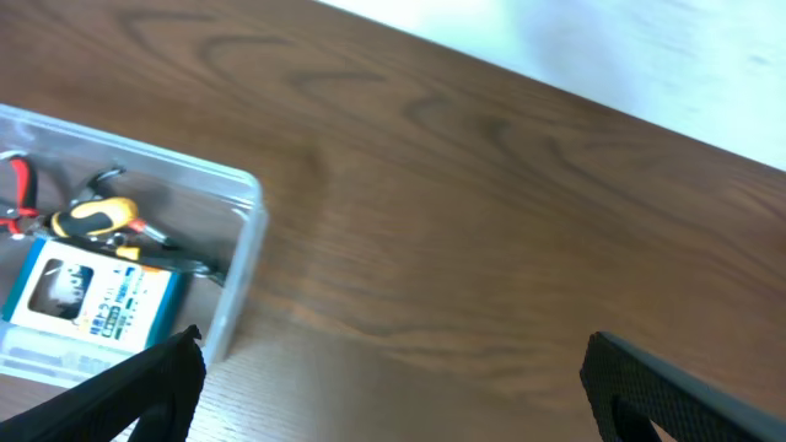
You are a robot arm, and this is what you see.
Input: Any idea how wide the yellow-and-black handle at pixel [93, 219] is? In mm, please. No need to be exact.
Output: 30
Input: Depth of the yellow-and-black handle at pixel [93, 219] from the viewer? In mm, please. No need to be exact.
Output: 354
